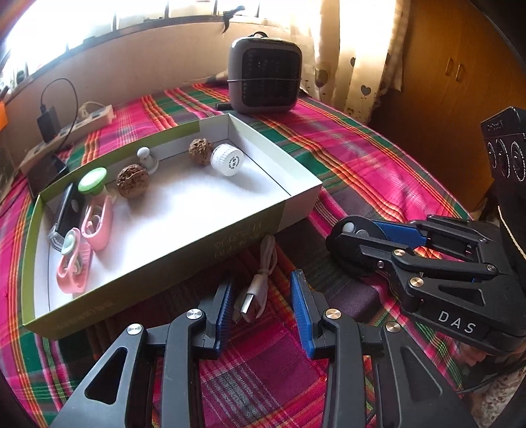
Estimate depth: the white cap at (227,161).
17.2 cm
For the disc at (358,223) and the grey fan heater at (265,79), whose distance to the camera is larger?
The grey fan heater
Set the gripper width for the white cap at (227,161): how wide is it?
3.0 cm
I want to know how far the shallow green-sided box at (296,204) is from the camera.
14.1 cm
